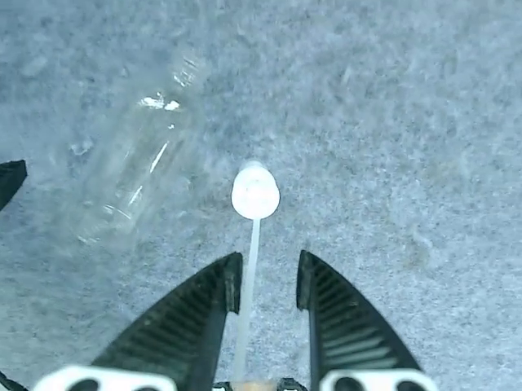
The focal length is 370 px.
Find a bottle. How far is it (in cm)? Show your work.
Pixel: (149, 140)
Endpoints: (104, 129), (179, 170)
Size in the image = sqrt((179 - 104)^2 + (170 - 129)^2) = 85 px
True size ≈ 4.6 cm
Distance = focal length * true size / size in the image = 370 * 4.6 / 85 = 20.0 cm
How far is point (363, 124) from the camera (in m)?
0.203
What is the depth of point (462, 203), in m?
0.218
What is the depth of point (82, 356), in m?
0.272
